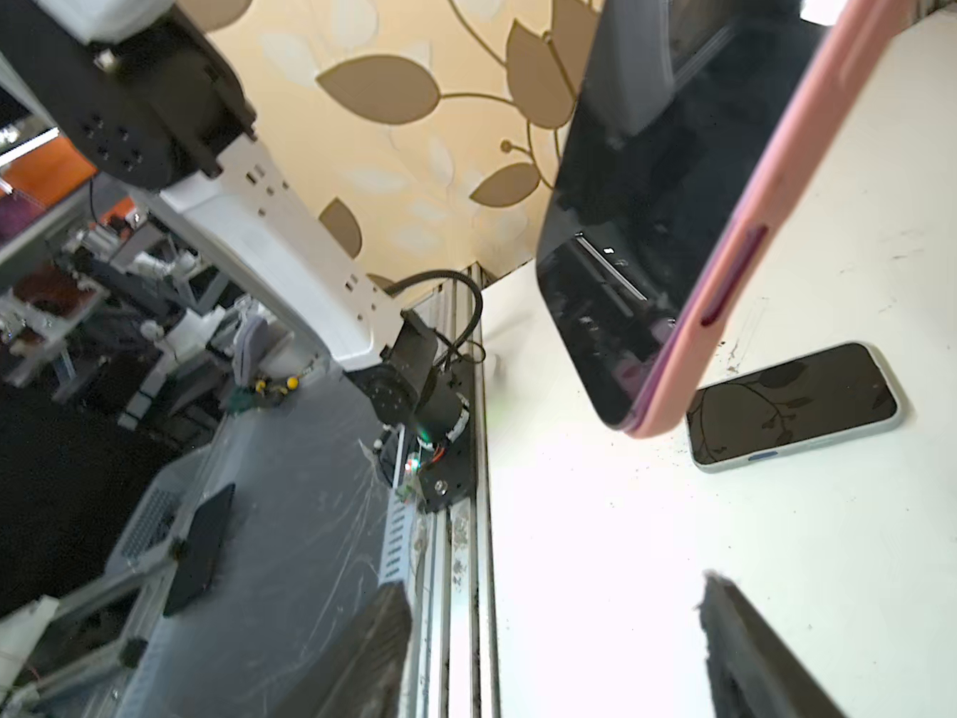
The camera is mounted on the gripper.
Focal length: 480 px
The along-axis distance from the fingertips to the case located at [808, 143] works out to 2.2 cm.
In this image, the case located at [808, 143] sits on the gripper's right.
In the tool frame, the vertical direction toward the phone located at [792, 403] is down.
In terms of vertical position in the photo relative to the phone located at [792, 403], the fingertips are further down.
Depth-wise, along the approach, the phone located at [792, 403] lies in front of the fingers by 24.9 cm.
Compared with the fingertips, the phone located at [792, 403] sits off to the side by 18.6 cm to the right.
